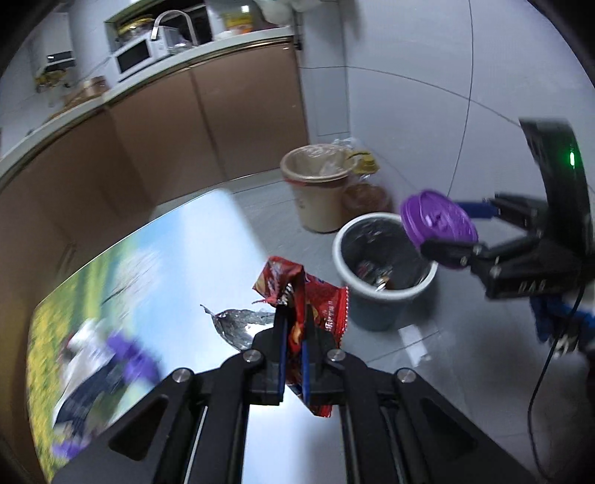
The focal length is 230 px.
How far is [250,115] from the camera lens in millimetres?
901

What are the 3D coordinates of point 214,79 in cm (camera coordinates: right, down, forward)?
(-34.2, -73.6, 73.2)

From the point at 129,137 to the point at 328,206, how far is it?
99.8 centimetres

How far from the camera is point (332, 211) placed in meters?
0.809

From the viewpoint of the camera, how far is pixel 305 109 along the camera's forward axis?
91.8 centimetres

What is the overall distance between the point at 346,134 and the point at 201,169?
0.719 m

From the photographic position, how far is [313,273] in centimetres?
80.2

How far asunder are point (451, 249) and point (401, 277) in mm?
509

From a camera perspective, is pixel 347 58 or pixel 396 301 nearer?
pixel 396 301

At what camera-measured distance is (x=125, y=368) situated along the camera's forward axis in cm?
16.0

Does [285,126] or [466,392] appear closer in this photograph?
[466,392]

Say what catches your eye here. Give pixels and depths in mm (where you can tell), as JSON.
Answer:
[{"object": "grey trash bin", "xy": [383, 268], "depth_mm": 662}, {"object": "beige lined bin", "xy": [316, 186], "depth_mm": 725}, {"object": "printed landscape cloth", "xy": [130, 283], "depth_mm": 267}, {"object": "purple lid", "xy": [439, 220], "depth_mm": 167}, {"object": "red snack wrapper", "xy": [316, 298]}]

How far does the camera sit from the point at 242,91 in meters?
0.807

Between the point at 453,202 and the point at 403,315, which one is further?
the point at 403,315

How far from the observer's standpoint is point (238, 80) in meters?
0.766

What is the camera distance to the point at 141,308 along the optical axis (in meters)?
0.237

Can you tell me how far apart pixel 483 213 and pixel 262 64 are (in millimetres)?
998

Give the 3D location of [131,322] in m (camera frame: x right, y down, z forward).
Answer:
(-0.206, 0.090, 0.225)
